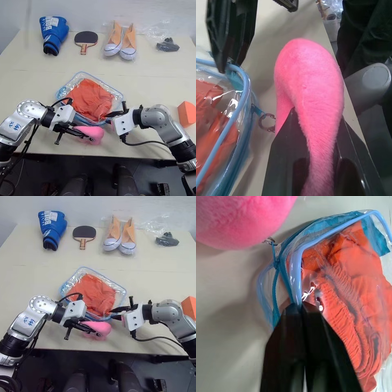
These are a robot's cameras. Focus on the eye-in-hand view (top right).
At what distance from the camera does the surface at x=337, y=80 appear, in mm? roughly 71 millimeters
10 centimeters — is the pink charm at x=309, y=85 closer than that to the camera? yep
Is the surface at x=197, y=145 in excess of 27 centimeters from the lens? nope
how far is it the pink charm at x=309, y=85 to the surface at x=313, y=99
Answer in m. roughly 0.007 meters
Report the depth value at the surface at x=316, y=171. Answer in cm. roughly 5.8 centimeters
